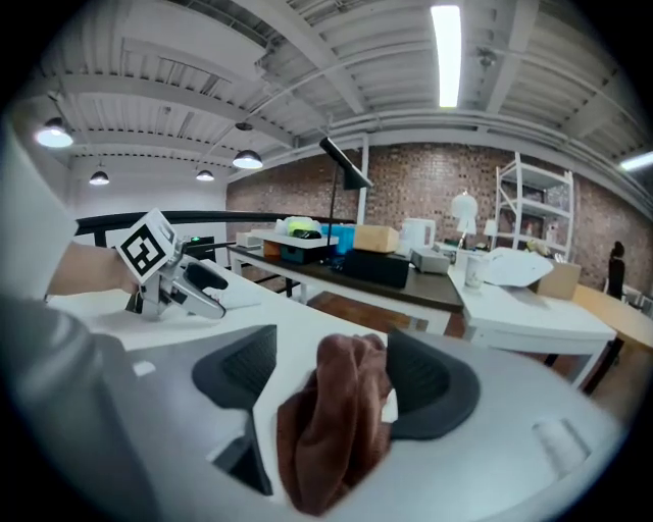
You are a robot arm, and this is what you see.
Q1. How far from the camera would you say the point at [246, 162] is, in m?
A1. Approximately 2.285 metres.

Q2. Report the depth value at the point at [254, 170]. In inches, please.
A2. Approximately 165.1 inches.

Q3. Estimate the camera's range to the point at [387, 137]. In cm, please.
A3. Approximately 218.3 centimetres.

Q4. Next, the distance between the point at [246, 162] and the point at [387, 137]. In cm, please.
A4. Approximately 249.5 centimetres.

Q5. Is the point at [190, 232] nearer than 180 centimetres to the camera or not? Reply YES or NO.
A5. NO.

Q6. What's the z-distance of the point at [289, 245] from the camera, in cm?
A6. Approximately 64.1 centimetres.

